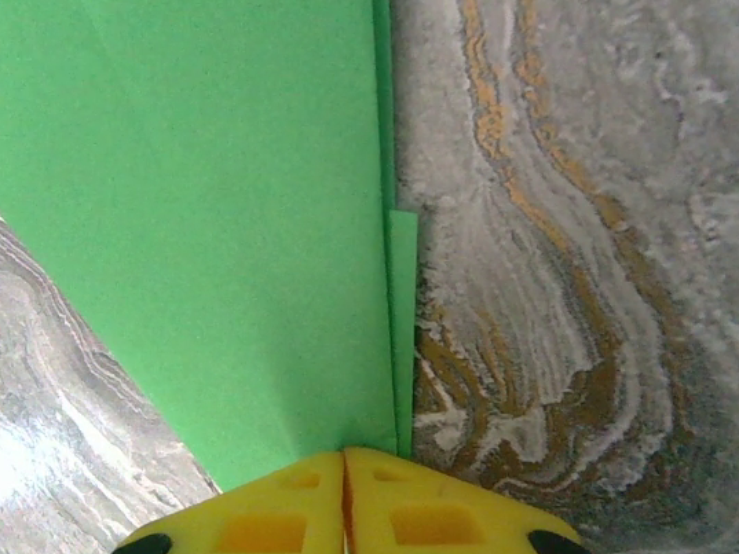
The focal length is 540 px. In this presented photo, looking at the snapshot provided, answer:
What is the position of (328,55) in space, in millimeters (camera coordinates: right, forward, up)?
(-6, 71, 30)

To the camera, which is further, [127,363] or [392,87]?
[127,363]

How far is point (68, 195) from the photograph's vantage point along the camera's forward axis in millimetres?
105

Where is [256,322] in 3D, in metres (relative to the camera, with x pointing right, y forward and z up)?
(-0.019, 0.092, -0.008)

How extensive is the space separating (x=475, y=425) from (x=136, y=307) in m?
0.069

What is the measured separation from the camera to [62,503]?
0.142 m

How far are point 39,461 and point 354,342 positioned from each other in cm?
11.2

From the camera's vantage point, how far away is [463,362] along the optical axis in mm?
79

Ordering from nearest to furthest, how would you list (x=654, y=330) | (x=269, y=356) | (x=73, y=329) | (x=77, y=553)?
1. (x=654, y=330)
2. (x=269, y=356)
3. (x=73, y=329)
4. (x=77, y=553)

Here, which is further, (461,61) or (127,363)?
(127,363)

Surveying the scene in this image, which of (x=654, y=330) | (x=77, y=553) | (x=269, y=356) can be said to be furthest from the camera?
(x=77, y=553)

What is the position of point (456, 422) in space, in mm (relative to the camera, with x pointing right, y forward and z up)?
(13, 82, -22)

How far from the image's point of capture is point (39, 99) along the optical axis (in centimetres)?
10.1

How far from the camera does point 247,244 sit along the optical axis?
8.7cm

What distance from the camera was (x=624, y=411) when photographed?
0.071m

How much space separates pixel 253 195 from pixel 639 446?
0.065m

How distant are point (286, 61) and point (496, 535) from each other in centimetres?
6.7

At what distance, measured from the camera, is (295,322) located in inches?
3.47

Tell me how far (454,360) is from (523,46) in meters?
0.043

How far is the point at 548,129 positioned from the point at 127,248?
7.8 centimetres

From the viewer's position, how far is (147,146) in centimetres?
9.1

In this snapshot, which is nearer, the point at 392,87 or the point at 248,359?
the point at 392,87

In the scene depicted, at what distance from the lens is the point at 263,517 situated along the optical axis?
7.1 centimetres
